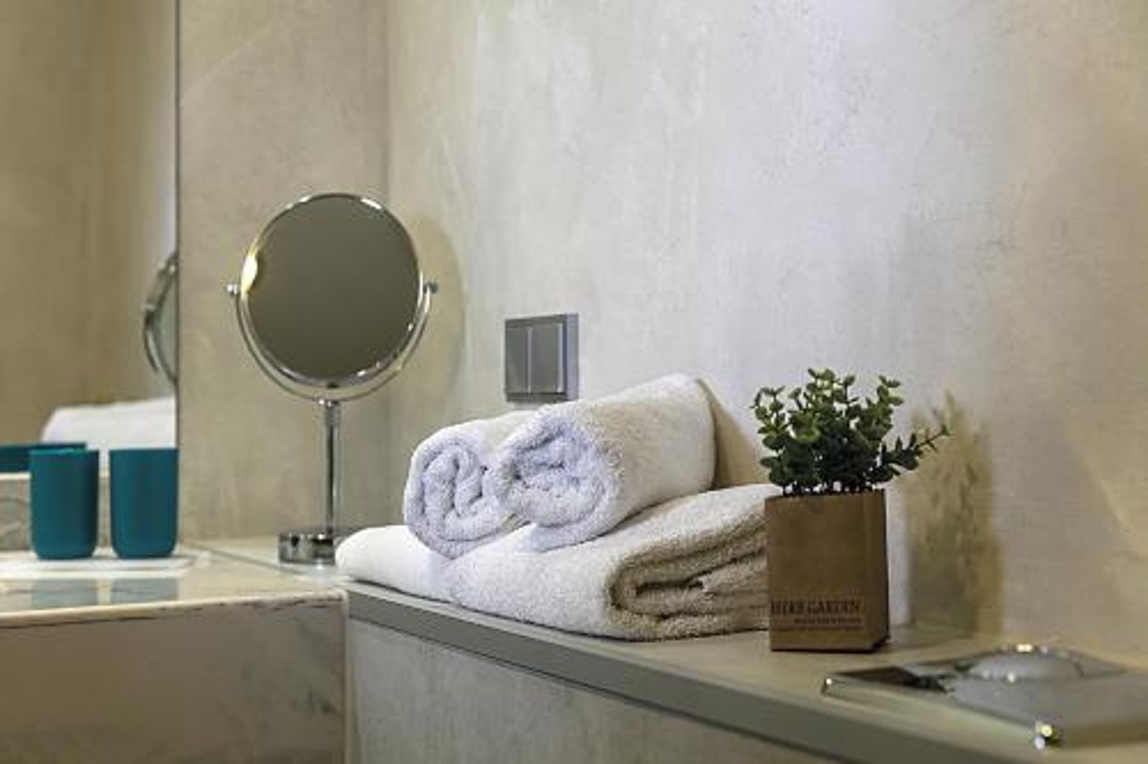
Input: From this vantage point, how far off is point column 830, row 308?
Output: Close to 1.83 m.
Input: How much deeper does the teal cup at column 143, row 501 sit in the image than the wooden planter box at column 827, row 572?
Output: Just about 0.69 m.
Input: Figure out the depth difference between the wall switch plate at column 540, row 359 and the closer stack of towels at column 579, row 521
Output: Looks like 0.42 m.
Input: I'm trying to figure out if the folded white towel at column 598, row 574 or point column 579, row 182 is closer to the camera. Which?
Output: the folded white towel at column 598, row 574
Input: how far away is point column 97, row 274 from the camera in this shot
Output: Estimated at 2.46 m.
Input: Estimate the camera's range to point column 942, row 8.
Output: About 1.73 m from the camera.
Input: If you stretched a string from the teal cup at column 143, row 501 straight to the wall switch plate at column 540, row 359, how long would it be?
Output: approx 0.44 m
